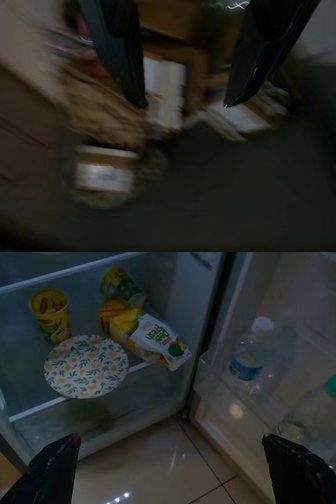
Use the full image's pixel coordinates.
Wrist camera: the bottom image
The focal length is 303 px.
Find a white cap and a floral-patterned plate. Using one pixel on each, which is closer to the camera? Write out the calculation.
White cap: at (263, 325), depth ≈ 41.4 cm
Floral-patterned plate: at (86, 366), depth ≈ 54.4 cm
Compare the depths: 41.4 < 54.4
Answer: white cap
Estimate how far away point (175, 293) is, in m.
0.545
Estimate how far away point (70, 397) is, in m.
0.510
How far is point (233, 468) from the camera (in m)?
0.731
